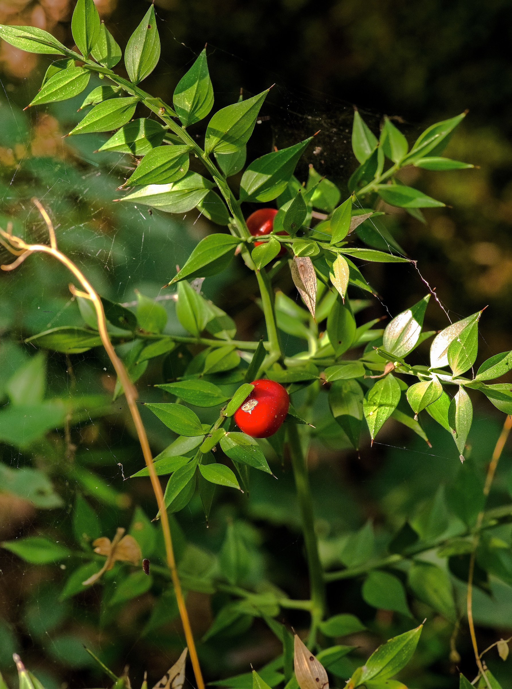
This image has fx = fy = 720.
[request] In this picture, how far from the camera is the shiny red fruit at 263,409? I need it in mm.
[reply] The shiny red fruit at 263,409 sits about 138 mm away.
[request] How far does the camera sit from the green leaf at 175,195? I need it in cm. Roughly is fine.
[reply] 14 cm or so.
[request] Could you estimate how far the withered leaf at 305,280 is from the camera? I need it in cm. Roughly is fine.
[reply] Estimated at 13 cm.
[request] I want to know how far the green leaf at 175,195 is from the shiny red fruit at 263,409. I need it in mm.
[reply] It's about 45 mm.
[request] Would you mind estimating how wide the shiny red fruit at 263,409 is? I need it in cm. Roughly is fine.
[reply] 1 cm or so.
